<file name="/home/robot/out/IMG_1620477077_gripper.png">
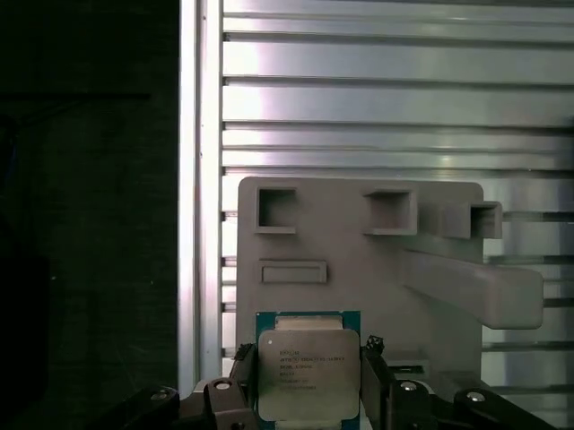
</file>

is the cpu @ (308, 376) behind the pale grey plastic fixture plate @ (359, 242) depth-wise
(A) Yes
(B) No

(B) No

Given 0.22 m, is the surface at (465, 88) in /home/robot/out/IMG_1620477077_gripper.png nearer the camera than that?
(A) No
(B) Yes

(A) No

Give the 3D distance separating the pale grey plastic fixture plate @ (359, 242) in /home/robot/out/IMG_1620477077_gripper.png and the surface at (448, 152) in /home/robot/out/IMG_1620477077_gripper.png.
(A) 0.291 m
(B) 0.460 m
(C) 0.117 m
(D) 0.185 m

(C) 0.117 m

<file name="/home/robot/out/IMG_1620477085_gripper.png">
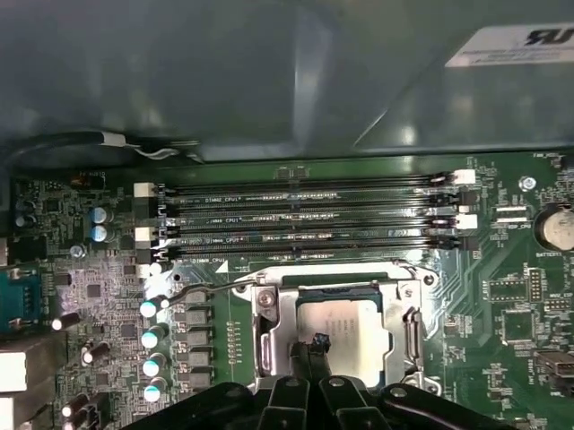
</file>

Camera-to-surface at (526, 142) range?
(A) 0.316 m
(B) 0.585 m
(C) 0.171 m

(C) 0.171 m

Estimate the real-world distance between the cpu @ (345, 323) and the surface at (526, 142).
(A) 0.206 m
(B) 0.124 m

(B) 0.124 m

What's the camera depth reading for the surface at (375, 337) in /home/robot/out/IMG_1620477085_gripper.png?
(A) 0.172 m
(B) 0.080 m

(A) 0.172 m

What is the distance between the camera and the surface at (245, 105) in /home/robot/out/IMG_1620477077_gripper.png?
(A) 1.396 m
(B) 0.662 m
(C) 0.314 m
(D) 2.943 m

(C) 0.314 m

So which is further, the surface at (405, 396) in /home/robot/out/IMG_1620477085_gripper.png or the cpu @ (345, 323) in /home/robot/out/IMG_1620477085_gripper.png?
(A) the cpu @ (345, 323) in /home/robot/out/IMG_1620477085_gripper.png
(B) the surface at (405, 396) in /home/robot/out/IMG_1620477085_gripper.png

(A) the cpu @ (345, 323) in /home/robot/out/IMG_1620477085_gripper.png

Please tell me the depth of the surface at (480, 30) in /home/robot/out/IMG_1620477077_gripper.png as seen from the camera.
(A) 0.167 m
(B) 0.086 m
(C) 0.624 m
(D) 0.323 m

(D) 0.323 m

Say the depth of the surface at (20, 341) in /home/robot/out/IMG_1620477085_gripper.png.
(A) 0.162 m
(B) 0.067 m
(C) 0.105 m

(A) 0.162 m

